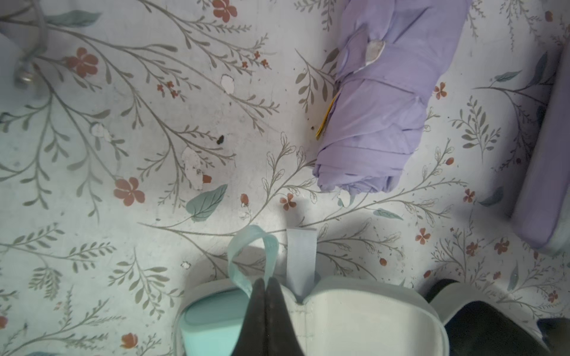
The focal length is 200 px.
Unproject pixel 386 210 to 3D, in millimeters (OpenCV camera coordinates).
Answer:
(91, 26, 159)

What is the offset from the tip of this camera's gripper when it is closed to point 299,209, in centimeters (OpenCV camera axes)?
(2.0, -2.7, 5.4)

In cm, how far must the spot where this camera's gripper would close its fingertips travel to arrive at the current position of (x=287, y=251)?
5.8

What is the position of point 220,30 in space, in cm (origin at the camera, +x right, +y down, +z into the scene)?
(-3.2, -8.6, 12.6)

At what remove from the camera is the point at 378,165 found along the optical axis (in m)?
0.107

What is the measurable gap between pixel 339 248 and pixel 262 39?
15.2 centimetres

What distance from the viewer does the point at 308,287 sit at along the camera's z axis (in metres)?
0.158

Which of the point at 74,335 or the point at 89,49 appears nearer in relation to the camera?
the point at 89,49

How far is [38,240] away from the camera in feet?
0.418

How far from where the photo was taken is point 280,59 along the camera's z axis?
0.133 m

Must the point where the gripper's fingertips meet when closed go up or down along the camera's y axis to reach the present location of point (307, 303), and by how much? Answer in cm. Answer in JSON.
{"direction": "down", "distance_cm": 3.6}

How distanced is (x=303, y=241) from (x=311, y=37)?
0.135 m

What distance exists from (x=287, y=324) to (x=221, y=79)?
12.9cm

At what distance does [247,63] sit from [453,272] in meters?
0.236

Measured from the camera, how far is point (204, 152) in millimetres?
134

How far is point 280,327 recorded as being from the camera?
0.065 m

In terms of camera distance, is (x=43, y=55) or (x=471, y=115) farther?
(x=471, y=115)

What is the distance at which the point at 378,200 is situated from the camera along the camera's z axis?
0.514ft

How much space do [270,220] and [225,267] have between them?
46 millimetres

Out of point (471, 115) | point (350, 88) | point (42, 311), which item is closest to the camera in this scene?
point (350, 88)

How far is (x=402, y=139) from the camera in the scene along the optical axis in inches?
4.16

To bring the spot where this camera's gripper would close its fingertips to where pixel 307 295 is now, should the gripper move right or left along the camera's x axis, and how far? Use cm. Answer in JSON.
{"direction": "right", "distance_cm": 2.8}

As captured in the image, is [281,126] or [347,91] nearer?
[347,91]

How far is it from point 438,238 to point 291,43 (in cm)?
18.9

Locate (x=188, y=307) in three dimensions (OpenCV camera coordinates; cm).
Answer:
(-5.6, 8.3, 13.5)

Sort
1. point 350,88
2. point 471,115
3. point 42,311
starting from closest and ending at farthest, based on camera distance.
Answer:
point 350,88 < point 42,311 < point 471,115

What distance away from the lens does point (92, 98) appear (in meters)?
0.121
